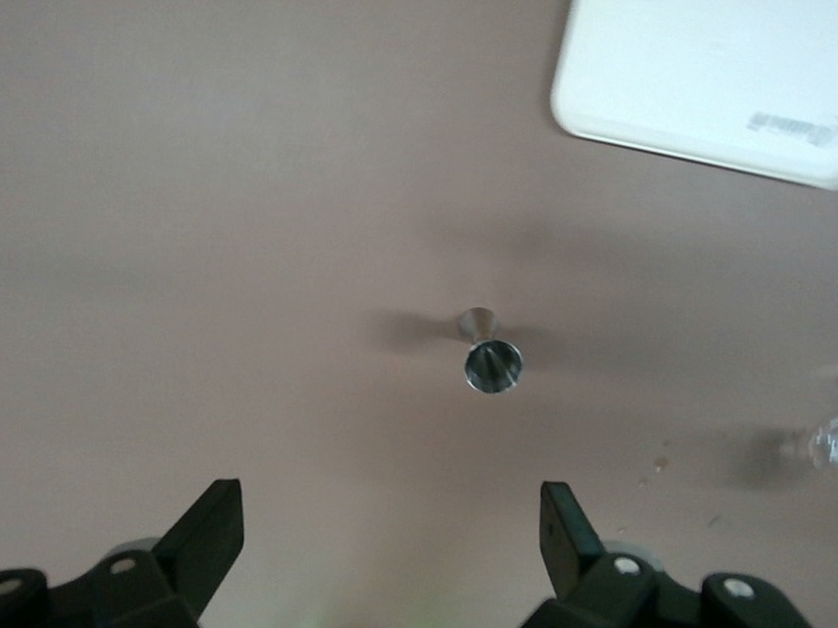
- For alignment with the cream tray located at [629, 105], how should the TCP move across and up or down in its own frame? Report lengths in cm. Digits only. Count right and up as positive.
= (19.8, 23.1)
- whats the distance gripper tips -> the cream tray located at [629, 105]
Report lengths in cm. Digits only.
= 43.9
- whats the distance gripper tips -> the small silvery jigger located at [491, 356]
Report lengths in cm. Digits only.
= 25.6
